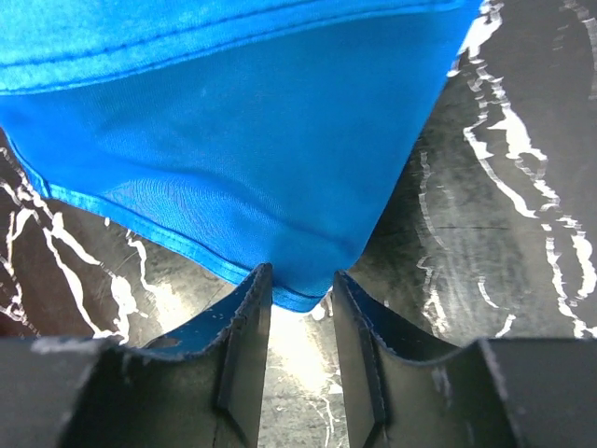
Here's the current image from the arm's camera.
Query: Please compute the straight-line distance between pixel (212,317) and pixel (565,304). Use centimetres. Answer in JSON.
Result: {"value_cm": 14.4}
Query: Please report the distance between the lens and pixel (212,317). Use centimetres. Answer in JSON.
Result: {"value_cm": 9.2}
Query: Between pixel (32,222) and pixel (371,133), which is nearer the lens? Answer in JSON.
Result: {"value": "pixel (371,133)"}
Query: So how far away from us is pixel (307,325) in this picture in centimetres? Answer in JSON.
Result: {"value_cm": 17.4}
